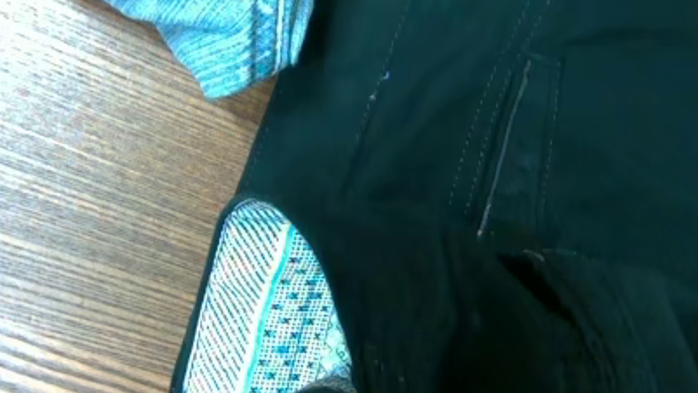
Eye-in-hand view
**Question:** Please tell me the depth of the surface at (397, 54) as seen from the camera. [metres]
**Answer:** The camera is 0.206 metres from the surface at (397, 54).

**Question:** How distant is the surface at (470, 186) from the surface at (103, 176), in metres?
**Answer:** That's roughly 0.131 metres.

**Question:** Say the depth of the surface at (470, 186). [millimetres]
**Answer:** Depth: 215 millimetres.

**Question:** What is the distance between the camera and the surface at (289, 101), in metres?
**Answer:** Somewhere near 0.202 metres.

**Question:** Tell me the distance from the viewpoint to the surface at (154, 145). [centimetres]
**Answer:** 20.2 centimetres or so.

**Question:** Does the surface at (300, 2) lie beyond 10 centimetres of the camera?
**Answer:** yes

